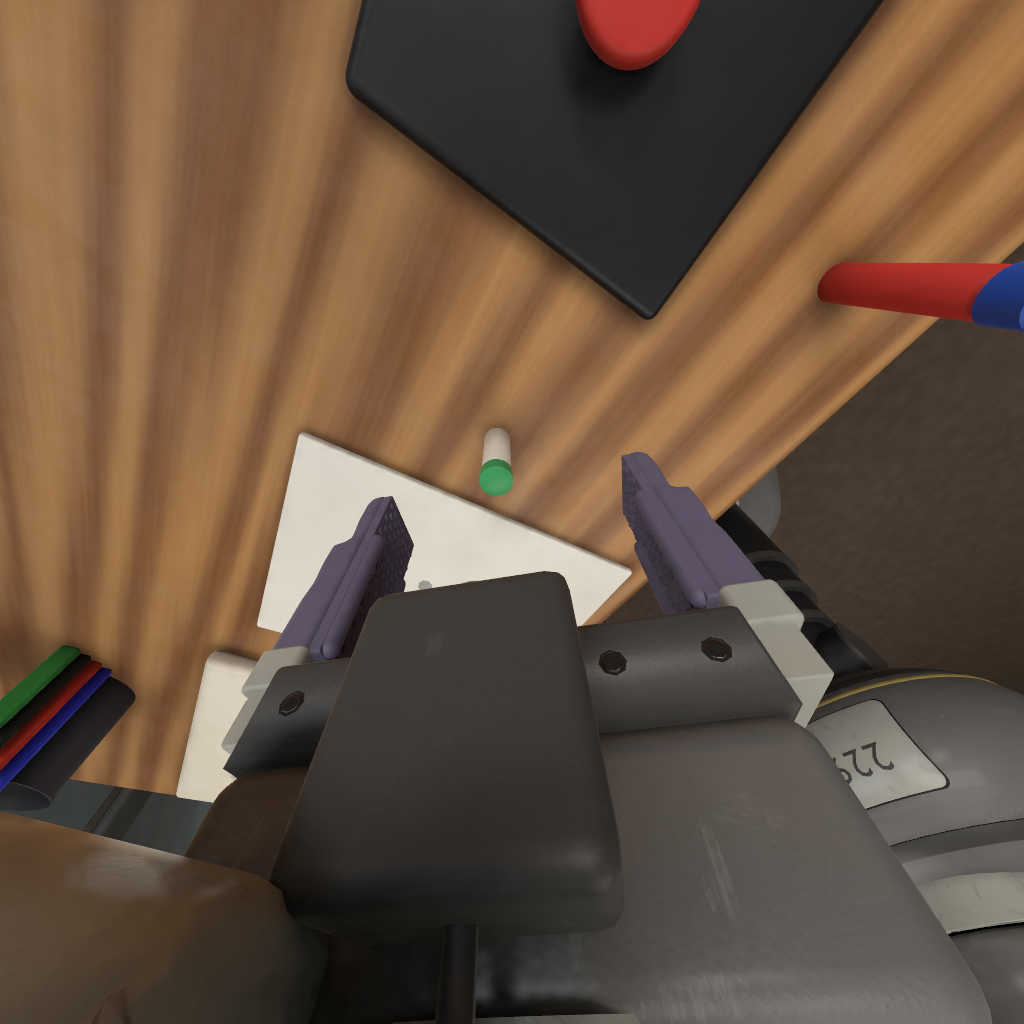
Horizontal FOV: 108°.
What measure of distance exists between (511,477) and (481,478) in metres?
0.019

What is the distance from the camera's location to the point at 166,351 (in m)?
0.249

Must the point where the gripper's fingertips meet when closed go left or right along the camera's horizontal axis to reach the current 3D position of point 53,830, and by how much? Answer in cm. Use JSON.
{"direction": "left", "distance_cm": 3.4}

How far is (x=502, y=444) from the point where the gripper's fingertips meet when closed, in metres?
0.113

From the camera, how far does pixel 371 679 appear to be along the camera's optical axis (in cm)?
4.6

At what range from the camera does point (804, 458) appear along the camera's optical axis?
1186mm

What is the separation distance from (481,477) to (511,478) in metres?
0.019

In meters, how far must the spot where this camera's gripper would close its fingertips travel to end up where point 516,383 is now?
0.140

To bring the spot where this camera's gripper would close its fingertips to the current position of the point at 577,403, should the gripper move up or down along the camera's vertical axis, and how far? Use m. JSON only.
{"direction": "up", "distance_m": 0.078}

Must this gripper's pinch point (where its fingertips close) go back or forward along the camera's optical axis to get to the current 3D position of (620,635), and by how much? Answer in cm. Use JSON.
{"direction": "back", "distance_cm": 8.9}

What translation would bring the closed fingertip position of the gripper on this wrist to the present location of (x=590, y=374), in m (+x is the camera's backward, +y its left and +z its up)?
(-0.106, -0.057, 0.095)

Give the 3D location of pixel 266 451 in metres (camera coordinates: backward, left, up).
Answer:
(-0.292, 0.195, 0.048)

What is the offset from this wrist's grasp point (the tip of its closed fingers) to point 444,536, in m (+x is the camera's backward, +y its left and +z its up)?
(-0.176, 0.061, -0.026)

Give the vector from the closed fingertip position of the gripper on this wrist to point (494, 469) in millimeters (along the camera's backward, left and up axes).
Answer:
(-72, 10, 23)

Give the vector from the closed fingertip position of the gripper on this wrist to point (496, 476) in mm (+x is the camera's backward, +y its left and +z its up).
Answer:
(-74, 9, 19)

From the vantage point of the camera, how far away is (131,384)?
0.854 ft

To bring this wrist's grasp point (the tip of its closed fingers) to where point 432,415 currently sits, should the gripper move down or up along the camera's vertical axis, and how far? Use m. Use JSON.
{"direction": "up", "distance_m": 0.069}

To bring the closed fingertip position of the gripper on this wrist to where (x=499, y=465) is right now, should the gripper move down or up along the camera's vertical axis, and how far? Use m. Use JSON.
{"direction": "up", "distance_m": 0.025}

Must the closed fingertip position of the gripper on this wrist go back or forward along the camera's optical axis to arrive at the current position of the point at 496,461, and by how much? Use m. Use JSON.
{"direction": "forward", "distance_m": 0.077}

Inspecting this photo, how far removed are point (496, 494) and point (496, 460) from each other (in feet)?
0.073
